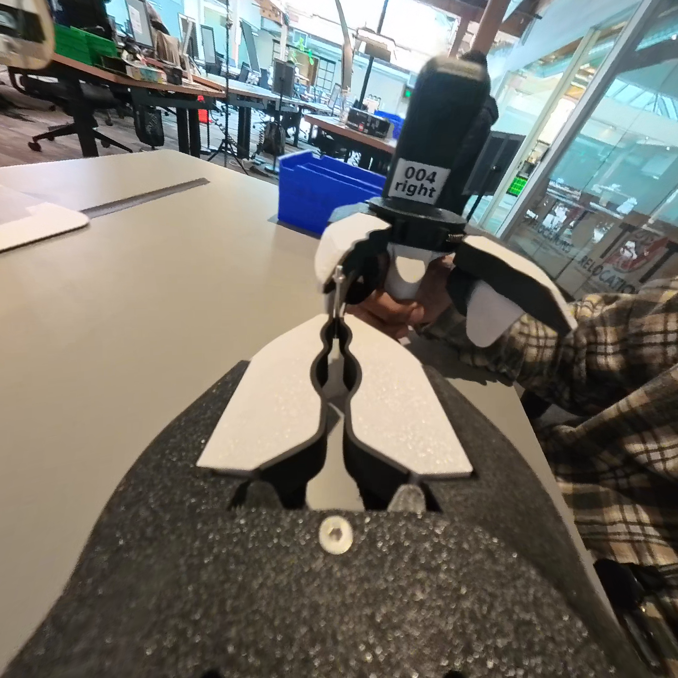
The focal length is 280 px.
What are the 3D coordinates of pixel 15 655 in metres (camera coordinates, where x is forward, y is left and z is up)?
(0.114, 0.130, -0.127)

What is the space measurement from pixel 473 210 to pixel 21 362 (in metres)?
2.02

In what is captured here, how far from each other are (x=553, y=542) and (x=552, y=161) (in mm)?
4487

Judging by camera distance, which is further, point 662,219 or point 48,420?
point 662,219

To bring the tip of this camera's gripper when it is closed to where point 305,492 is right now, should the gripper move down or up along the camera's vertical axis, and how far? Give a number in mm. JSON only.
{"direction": "down", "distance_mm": 113}

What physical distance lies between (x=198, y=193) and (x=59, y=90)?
8.625ft

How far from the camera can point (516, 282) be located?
152 mm

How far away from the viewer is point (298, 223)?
0.55 m

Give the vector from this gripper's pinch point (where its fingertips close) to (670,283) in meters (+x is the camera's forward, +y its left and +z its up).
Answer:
(0.148, -0.340, 0.047)

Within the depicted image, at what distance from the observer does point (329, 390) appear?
0.26 meters

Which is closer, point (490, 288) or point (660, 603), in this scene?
point (490, 288)

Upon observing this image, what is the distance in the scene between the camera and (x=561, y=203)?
3.11 metres

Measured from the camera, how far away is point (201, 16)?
425.8 centimetres

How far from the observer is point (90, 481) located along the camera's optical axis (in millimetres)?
163

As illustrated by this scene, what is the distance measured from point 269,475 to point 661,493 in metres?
0.39

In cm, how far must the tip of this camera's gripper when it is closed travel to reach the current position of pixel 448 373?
23.4

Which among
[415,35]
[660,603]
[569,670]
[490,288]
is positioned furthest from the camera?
[415,35]

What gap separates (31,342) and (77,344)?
0.03 metres

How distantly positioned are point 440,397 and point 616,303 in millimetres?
373

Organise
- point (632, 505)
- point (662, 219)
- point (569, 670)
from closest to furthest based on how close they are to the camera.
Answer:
point (569, 670) → point (632, 505) → point (662, 219)

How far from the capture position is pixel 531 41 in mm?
4896

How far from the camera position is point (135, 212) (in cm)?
41.8

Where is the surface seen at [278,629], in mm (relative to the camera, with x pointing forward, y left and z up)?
(40, 8, -40)

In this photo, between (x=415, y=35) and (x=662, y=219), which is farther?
(x=415, y=35)

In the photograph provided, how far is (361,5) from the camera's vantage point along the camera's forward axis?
4482mm

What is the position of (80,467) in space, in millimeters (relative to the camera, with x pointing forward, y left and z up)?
(167, 152, -75)

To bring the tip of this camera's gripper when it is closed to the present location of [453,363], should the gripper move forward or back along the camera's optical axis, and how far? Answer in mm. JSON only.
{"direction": "forward", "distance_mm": 205}
